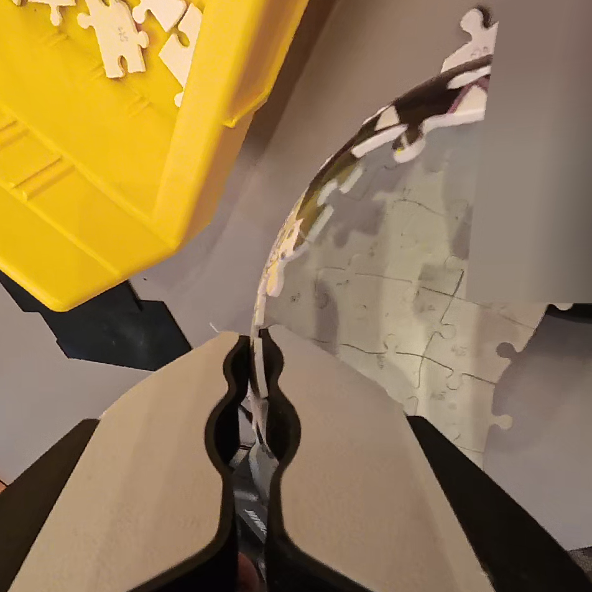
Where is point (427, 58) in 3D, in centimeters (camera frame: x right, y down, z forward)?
(4.0, -7.2, 17.5)

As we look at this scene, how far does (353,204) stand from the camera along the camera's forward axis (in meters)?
0.137

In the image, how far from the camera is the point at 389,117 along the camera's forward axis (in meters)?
0.096

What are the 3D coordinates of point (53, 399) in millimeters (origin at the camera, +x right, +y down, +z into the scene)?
(-304, 129, 588)

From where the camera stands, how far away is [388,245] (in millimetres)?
164

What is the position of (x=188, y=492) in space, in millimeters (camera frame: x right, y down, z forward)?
(-17, 31, 74)

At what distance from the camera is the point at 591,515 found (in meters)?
0.255

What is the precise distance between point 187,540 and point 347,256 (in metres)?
0.107

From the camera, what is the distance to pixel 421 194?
0.151 meters

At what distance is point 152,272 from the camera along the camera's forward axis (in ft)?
1.083

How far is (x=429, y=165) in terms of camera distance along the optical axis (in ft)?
0.463

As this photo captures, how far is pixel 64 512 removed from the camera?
0.068 meters

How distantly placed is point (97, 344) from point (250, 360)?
360 mm

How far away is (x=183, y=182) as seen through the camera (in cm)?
18.3
